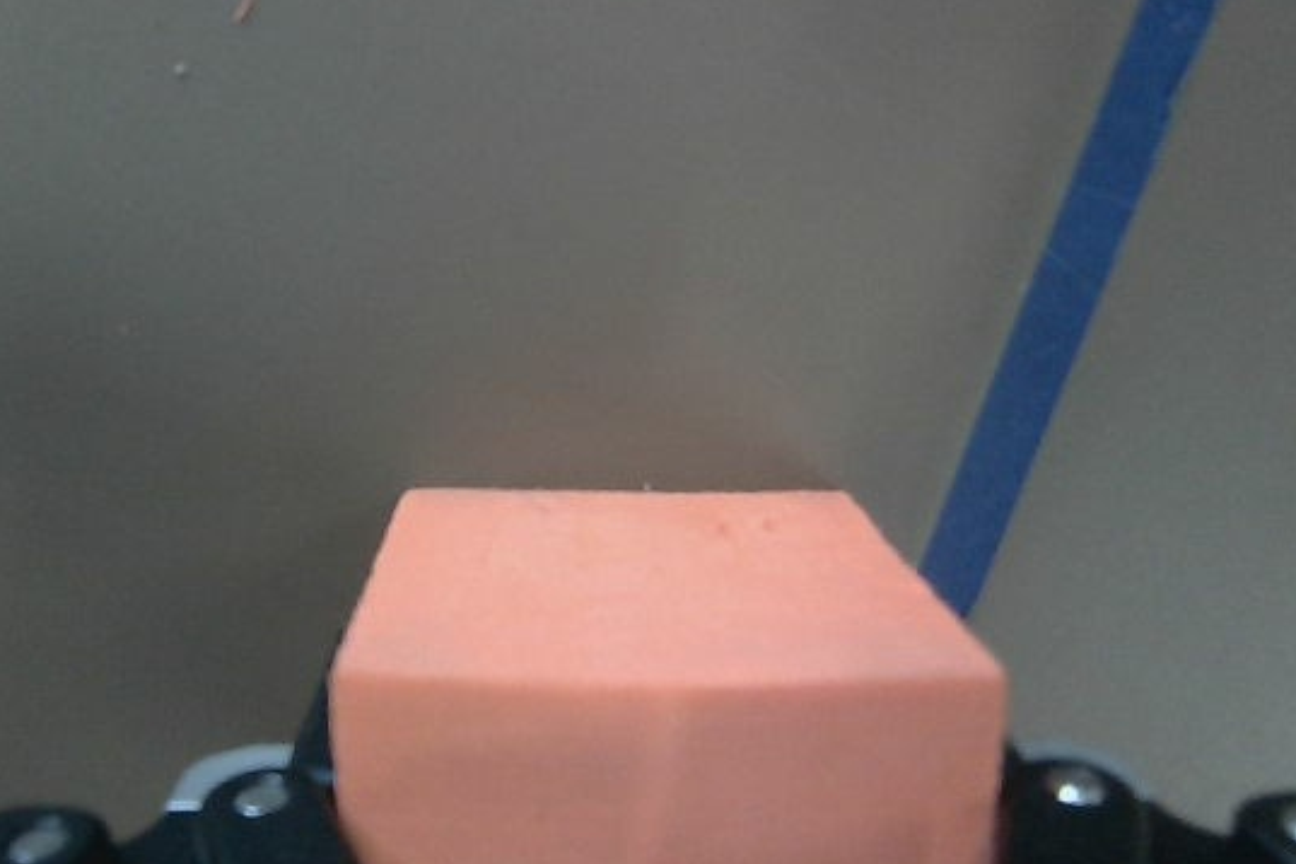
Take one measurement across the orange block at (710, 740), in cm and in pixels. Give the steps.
Real span ~ 6.3 cm
Opposite edges: (334, 740), (1002, 740)
Apparent span = 1002 - 334 = 668 px
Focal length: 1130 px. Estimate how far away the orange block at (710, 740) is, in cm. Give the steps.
Distance from the camera = focal length * real span / apparent span = 1130 * 6.3 / 668 = 10.7 cm
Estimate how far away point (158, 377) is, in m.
0.16
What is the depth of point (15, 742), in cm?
17.1
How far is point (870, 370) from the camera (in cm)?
16.0
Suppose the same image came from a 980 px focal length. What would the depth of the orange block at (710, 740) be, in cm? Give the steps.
Distance from the camera = focal length * real span / apparent span = 980 * 6.3 / 668 = 9.2 cm
